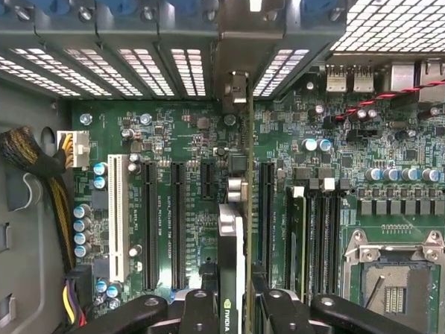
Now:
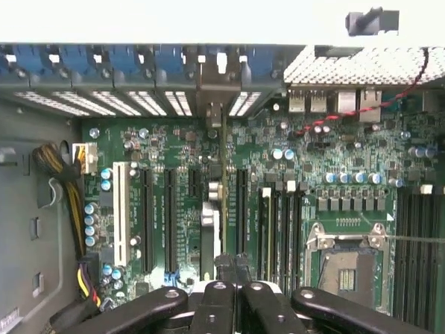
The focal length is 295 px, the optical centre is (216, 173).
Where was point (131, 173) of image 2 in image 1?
[130, 167]
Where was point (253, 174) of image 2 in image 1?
[280, 169]
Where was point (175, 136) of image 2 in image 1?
[184, 123]
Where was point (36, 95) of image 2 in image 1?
out of view
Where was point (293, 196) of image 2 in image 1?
[330, 196]
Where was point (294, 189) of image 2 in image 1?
[332, 188]
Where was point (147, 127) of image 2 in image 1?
[150, 112]
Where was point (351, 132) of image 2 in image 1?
[401, 118]
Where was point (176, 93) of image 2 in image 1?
[188, 53]
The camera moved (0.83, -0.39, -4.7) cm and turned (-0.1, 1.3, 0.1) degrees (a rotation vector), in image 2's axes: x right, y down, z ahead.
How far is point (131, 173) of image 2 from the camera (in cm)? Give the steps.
Same point in image 1: (130, 167)
Lens distortion: small
With the camera's turn undone = (130, 167) rotated by (0.1, -1.3, -0.1) degrees = (123, 167)
Parallax in x = 123 - 131 = -8 px, too small to triangulate
Depth by eye ≈ 24.3 cm
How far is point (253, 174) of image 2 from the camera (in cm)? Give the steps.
Same point in image 1: (280, 169)
Lens distortion: small
With the camera's turn undone = (280, 169) rotated by (0.1, -1.3, -0.1) degrees = (273, 168)
Parallax in x = 273 - 253 = 20 px
Pixels from centre = 273 - 216 = 57 px
Depth = (focal length * move right - pixels from centre * move ahead) / parallax = (295 * 0.83 - 57 * (-4.7)) / 20 = (244.85 - (-267.9)) / 20 = 512.75 / 20 = 25.6 cm
